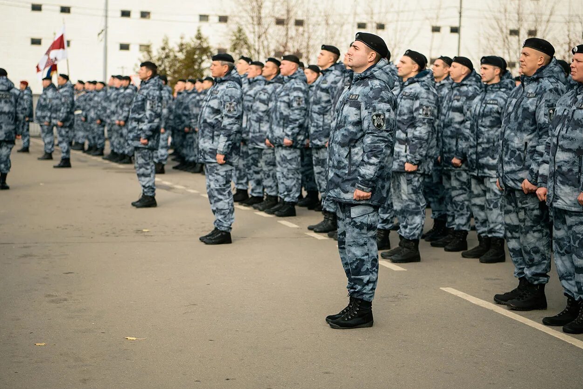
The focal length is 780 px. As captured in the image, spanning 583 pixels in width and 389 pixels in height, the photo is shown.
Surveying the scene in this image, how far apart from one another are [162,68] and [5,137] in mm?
27982

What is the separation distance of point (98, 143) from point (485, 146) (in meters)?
18.4

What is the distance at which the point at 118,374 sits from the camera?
4.70m

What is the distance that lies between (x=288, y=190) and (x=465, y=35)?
46.0 m

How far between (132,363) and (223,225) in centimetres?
458

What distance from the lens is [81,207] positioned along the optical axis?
482 inches

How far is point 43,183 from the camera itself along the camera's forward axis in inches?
621

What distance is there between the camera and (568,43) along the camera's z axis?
40238mm

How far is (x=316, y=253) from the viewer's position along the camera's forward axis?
29.3 ft

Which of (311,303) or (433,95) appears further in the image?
(433,95)

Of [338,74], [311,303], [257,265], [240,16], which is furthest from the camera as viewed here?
[240,16]

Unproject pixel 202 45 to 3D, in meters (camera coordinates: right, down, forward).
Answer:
(-4.78, -8.02, 41.67)

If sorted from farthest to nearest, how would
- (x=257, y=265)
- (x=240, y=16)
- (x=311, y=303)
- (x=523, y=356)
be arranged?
1. (x=240, y=16)
2. (x=257, y=265)
3. (x=311, y=303)
4. (x=523, y=356)

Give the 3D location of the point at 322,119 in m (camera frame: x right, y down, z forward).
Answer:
(0.46, -1.11, 11.51)

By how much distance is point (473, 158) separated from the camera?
905cm

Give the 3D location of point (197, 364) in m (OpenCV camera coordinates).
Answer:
(-0.59, 1.07, 4.90)

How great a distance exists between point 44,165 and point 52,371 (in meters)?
16.2

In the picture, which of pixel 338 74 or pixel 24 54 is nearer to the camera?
pixel 338 74

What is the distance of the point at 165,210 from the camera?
12.3m

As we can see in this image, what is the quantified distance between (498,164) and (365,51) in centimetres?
184

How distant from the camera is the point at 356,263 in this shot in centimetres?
595

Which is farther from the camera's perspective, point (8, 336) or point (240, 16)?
point (240, 16)

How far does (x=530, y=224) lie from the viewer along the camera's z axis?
665 centimetres
